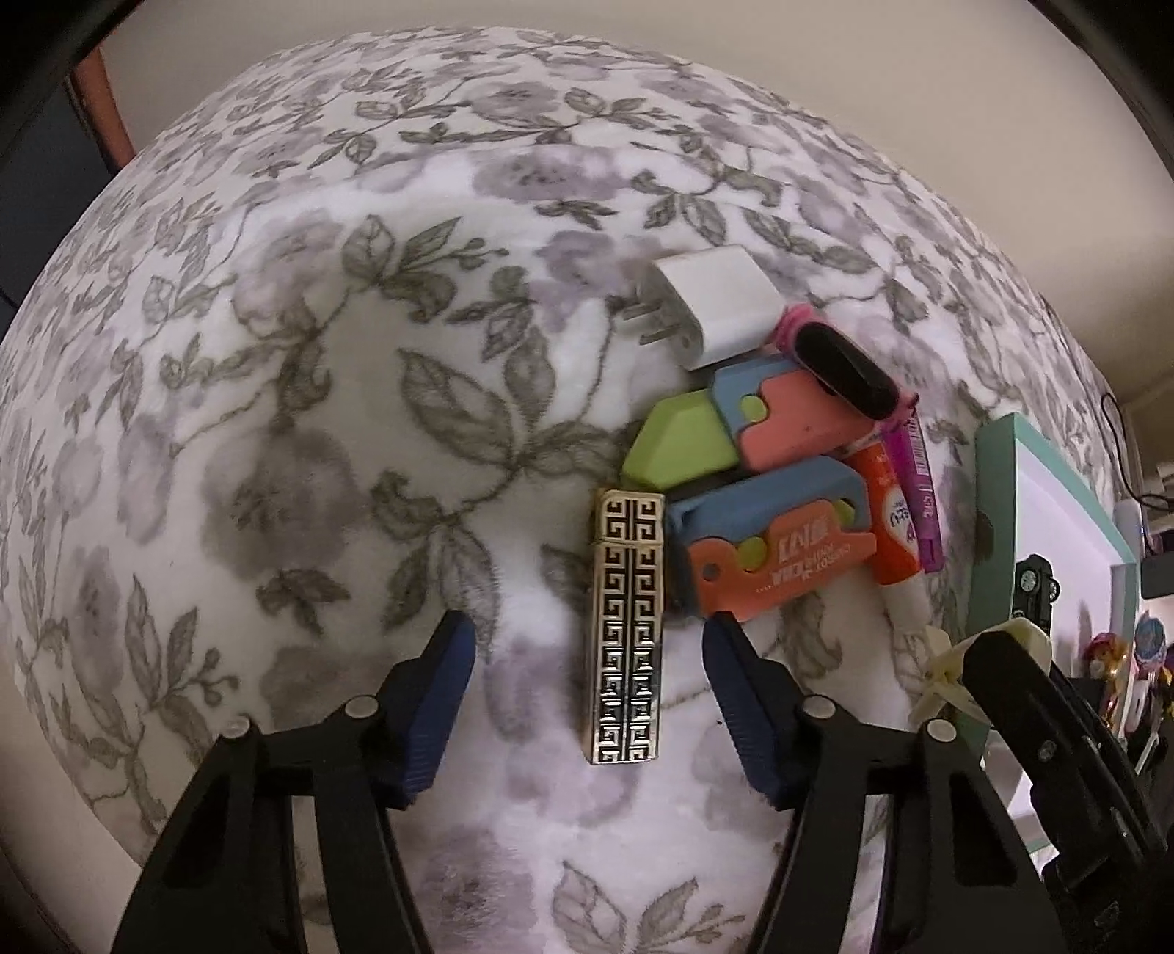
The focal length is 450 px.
[request] the patterned lighter, width
[centimetres]
[reply] ~2.0 cm
[request] Camera-to-patterned lighter range, in centimetres?
[reply] ~11.8 cm
